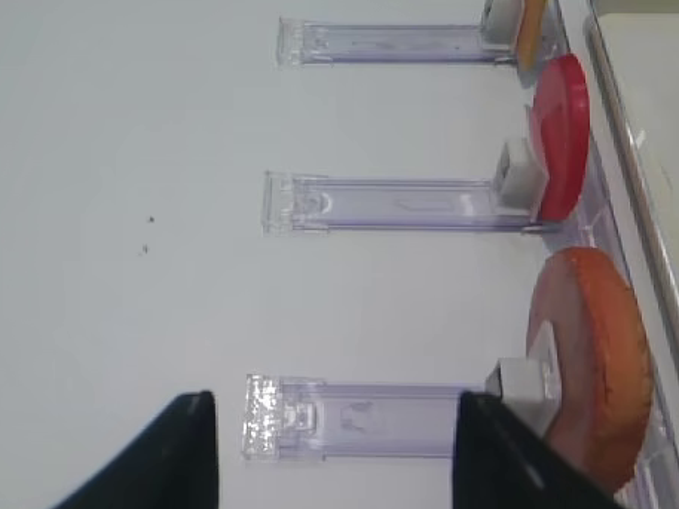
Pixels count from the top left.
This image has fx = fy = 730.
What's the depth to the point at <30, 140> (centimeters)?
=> 44.8 cm
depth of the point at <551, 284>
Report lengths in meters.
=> 0.288 m
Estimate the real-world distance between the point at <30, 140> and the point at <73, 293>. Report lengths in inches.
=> 4.8 in
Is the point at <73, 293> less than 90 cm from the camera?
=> yep
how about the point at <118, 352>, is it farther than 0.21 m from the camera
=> yep
